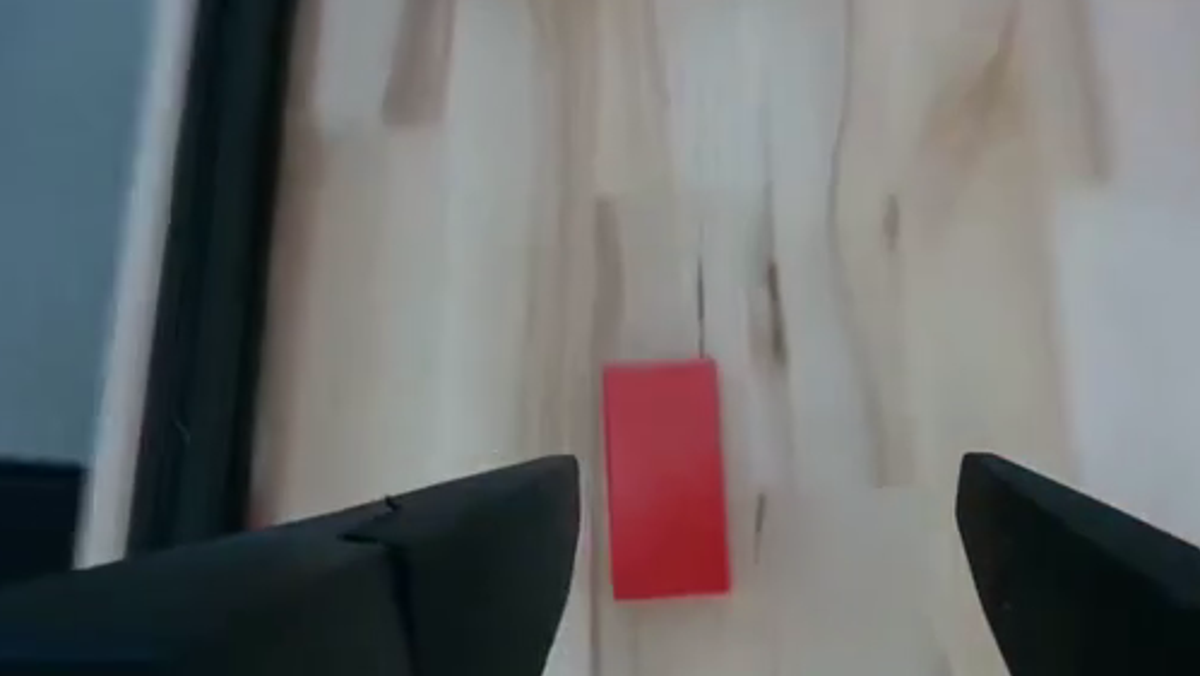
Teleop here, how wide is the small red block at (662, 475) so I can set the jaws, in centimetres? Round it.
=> 3 cm.
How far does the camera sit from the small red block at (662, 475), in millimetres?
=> 197 mm.
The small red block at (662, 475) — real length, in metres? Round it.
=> 0.06 m.
